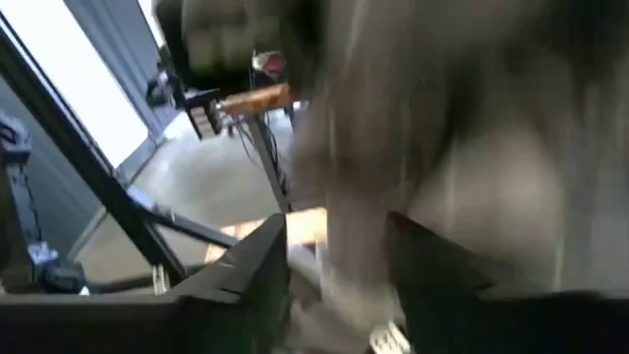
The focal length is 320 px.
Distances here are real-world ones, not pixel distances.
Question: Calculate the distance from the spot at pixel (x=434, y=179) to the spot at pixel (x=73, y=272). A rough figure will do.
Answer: About 738 mm apart.

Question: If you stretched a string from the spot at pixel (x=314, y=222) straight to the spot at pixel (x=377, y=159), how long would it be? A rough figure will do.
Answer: Around 623 mm, point to point.

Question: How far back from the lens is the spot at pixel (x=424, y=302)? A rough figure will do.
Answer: Its depth is about 79 mm.

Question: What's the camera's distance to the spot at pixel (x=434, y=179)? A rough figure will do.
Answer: Approximately 102 mm.

